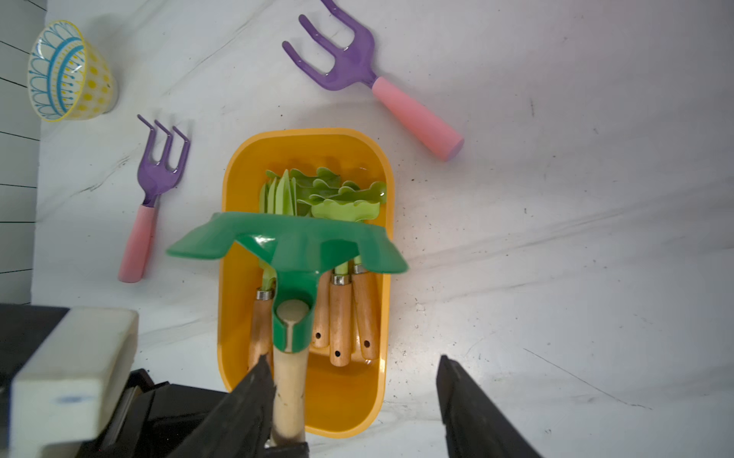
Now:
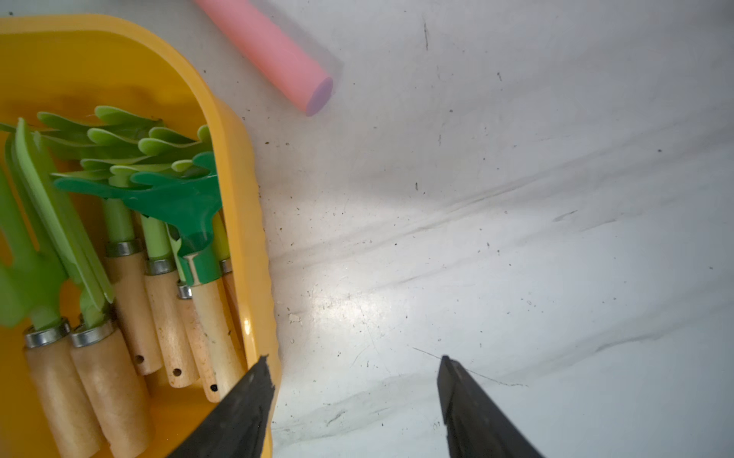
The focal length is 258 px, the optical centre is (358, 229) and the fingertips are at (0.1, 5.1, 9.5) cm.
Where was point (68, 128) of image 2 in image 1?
[301, 178]
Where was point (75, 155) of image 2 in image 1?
[302, 191]
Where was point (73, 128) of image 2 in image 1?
[303, 177]
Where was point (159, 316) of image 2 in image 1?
[322, 293]
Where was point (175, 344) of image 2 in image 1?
[321, 315]
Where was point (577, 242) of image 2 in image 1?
[690, 265]
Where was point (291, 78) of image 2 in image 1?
[437, 141]
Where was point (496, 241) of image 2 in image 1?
[602, 258]
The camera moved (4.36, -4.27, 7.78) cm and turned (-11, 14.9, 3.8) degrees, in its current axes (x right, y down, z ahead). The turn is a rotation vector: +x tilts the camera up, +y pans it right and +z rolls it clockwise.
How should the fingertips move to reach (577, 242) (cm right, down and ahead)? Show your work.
In image 1: (690, 265)
Lens distortion: small
Corrected for the turn = (690, 265) rotated by (11, -14.9, -3.8) degrees = (554, 197)
Shift in y = 197 - 242 = -45 px
Pixels from centre = 197 - 229 = -32 px
Depth = (focal length * move down - pixels from centre * move ahead) / shift = (258 * (-4.27) - (-32) * 7.78) / (-45) = (-1101.66 - (-248.96)) / (-45) = -852.7 / (-45) = 18.9 cm
Right of the camera ~ 16.2 cm
Down from the camera ~ 0.9 cm
From the fingertips = (right, down, depth) - fingertips = (16.2, 0.9, 18.9) - (0.1, 5.1, 9.5) = (16.1, -4.2, 9.4) cm
Between the fingers? no
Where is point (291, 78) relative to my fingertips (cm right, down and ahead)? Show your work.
In image 1: (437, 141)
Lens distortion: small
Corrected for the turn = (437, 141) rotated by (11, -14.9, -3.8) degrees = (363, 83)
Shift in x = 363 - 291 = 72 px
Pixels from centre = 363 - 358 = 5 px
Depth = (focal length * move right - pixels from centre * move ahead) / shift = (258 * 4.36 - 5 * 7.78) / 72 = (1124.88 - 38.9) / 72 = 1085.98 / 72 = 15.1 cm
Right of the camera ~ -3.9 cm
Down from the camera ~ -8.3 cm
From the fingertips = (right, down, depth) - fingertips = (-3.9, -8.3, 15.1) - (0.1, 5.1, 9.5) = (-4.0, -13.4, 5.6) cm
Between the fingers? no
